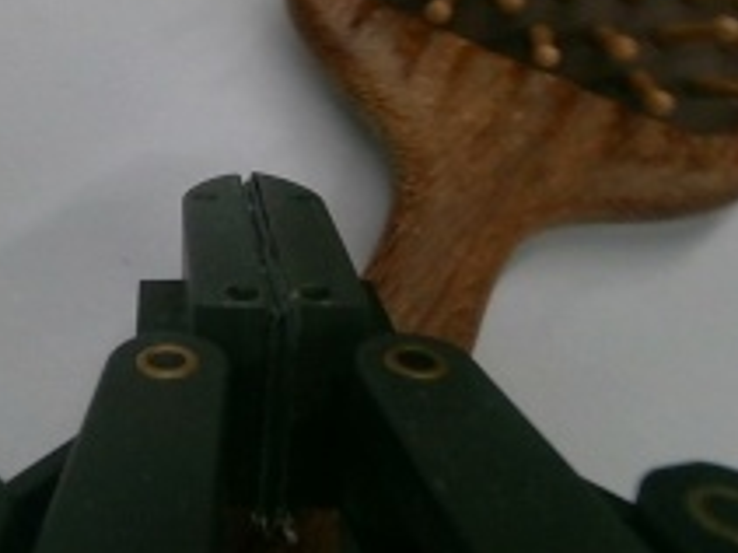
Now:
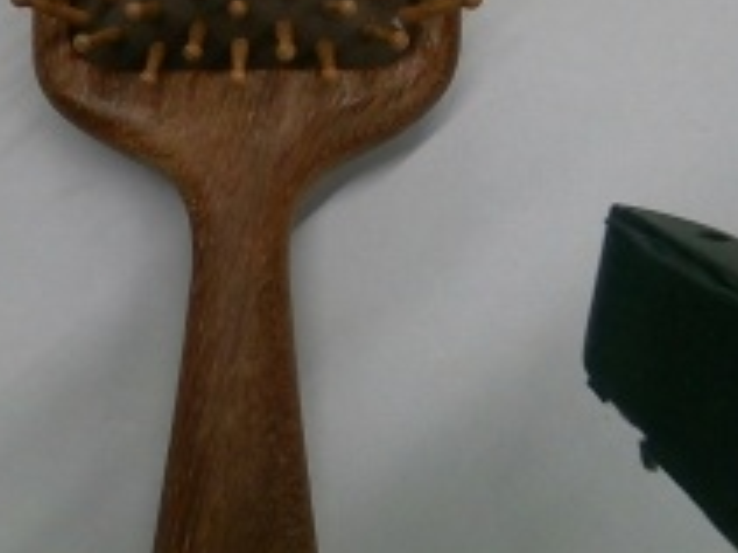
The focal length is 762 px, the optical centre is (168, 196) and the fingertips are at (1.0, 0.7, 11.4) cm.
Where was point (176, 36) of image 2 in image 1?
out of view
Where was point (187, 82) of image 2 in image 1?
[457, 49]
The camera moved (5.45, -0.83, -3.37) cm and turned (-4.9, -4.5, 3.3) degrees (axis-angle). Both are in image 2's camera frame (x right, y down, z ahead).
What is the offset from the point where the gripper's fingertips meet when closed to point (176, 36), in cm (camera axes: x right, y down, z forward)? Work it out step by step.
Match in image 1: out of view, so can't triangulate
Depth: about 13.9 cm
Right of the camera = (x - centre x) * depth / focal length = (176 - 168) * 13.9 / 762 = 0.1 cm
Down from the camera = (y - centre y) * depth / focal length = (36 - 196) * 13.9 / 762 = -2.9 cm
From the fingertips = (right, down, depth) - fingertips = (0.1, -2.9, 13.9) - (1.0, 0.7, 11.4) = (-0.9, -3.6, 2.5) cm
Would closing now pinch that exact spot? no
